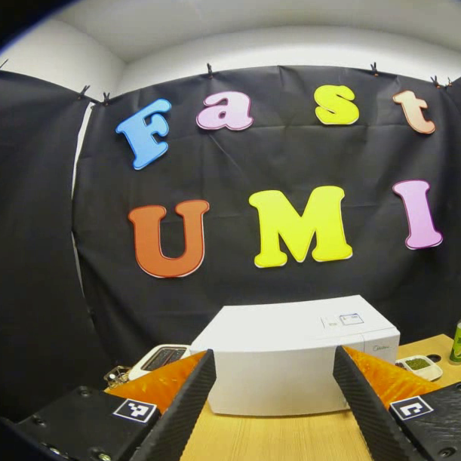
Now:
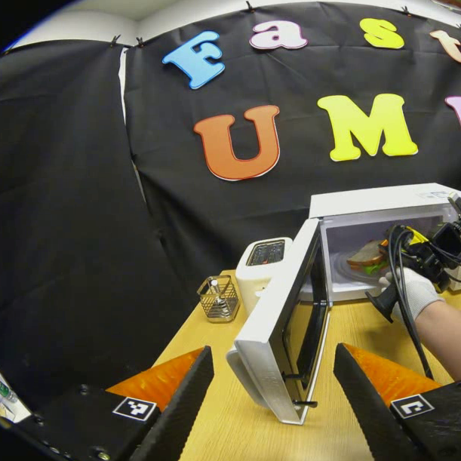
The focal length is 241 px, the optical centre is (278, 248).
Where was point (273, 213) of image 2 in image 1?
[193, 314]
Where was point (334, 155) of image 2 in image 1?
[259, 261]
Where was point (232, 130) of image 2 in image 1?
[162, 224]
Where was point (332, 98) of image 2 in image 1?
[265, 194]
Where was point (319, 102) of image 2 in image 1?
[251, 199]
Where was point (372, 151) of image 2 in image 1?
[300, 256]
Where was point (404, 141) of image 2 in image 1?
[337, 243]
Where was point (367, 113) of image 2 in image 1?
[300, 212]
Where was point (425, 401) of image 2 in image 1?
on the gripper
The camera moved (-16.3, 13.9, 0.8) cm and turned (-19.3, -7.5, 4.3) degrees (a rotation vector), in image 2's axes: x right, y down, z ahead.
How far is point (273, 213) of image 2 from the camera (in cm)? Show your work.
In image 1: (193, 314)
Lens distortion: too large to triangulate
Estimated depth ≈ 83.5 cm
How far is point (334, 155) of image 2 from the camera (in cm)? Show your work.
In image 1: (259, 261)
Lens distortion: too large to triangulate
Estimated depth ≈ 77.1 cm
